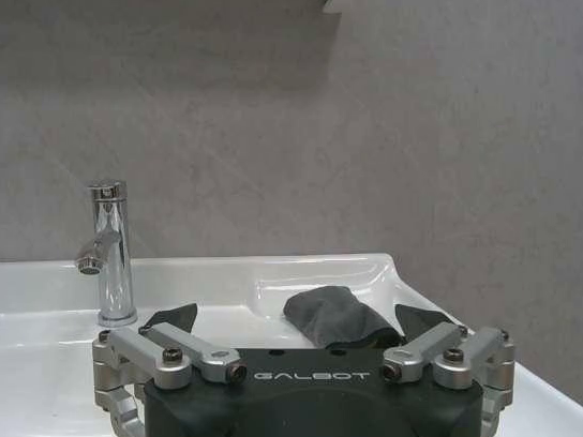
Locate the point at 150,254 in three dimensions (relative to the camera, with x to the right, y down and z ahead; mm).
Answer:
(-201, 51, 587)

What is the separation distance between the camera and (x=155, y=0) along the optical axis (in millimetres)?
538

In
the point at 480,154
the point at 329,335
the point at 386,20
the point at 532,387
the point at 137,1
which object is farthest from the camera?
the point at 480,154

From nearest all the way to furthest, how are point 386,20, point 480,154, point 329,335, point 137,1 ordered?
point 329,335 → point 137,1 → point 386,20 → point 480,154

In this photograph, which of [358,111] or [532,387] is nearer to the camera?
[532,387]

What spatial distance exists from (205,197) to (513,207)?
1.586 ft

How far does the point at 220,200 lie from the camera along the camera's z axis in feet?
1.942

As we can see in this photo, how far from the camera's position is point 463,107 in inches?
24.95

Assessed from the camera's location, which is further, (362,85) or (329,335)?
(362,85)

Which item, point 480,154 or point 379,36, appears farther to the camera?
point 480,154

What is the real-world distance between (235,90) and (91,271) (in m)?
0.307

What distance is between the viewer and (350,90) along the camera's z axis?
60.1 centimetres

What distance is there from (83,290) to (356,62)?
0.494m

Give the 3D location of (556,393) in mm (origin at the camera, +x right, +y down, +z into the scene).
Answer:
(201, 133, 321)

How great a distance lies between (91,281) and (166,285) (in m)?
0.099

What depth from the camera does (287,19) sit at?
57.0cm

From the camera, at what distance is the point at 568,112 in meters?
0.664

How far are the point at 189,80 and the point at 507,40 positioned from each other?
47.4 centimetres

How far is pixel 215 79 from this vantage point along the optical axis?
56.6 centimetres

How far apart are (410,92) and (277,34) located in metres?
0.212

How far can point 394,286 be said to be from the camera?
58.3 cm

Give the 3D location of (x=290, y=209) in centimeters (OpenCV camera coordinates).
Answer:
(-0.1, -1.3, 61.2)

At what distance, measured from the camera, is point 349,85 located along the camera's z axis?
59.9 centimetres
